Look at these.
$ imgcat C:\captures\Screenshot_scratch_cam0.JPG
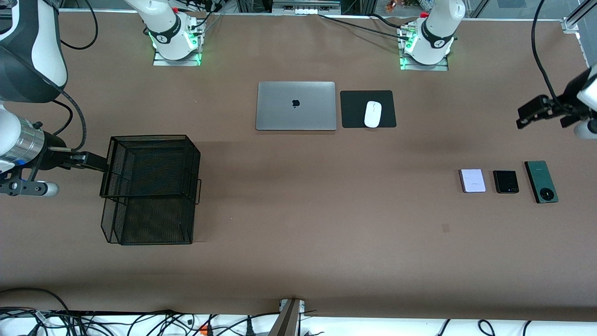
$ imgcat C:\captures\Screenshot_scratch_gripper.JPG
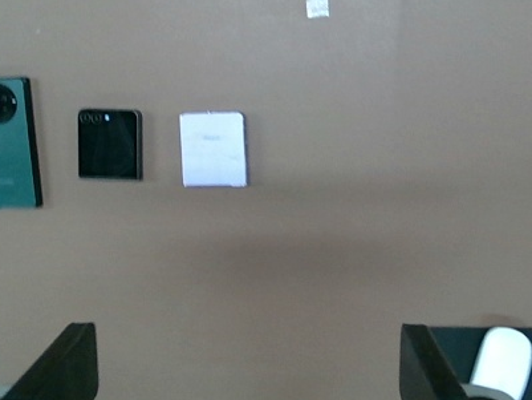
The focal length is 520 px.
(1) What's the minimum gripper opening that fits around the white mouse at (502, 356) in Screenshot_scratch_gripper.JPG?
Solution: That'd be about 6.3cm.
